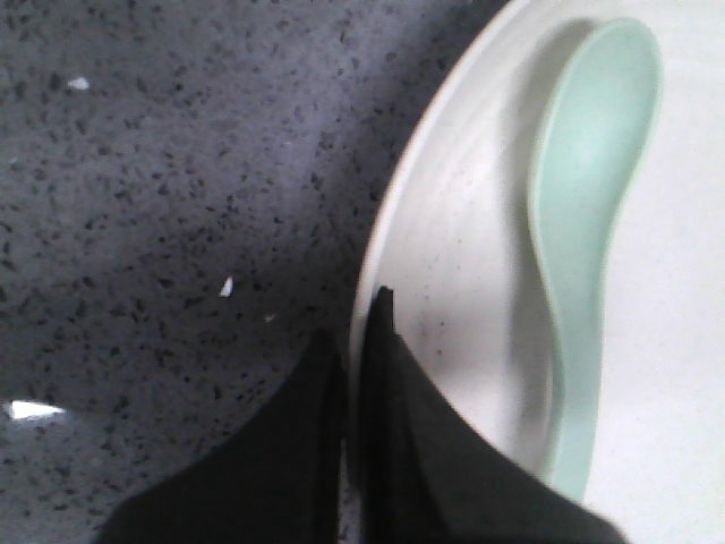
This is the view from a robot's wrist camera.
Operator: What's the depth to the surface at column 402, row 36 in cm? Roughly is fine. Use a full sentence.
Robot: The estimated depth of the surface at column 402, row 36 from the camera is 14 cm.
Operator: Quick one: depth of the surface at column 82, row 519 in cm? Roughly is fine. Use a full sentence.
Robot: Relative to the camera, the surface at column 82, row 519 sits at a depth of 13 cm.
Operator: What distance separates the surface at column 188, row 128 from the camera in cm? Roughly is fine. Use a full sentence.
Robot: The depth of the surface at column 188, row 128 is 13 cm.
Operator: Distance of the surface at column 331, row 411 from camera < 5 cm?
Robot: no
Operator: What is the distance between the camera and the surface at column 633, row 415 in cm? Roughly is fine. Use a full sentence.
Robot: The image puts the surface at column 633, row 415 at a depth of 18 cm.
